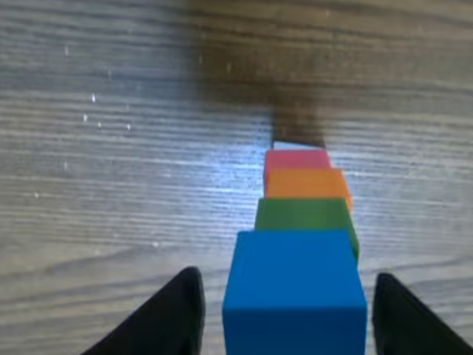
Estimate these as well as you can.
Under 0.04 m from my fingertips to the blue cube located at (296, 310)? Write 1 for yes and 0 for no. 1
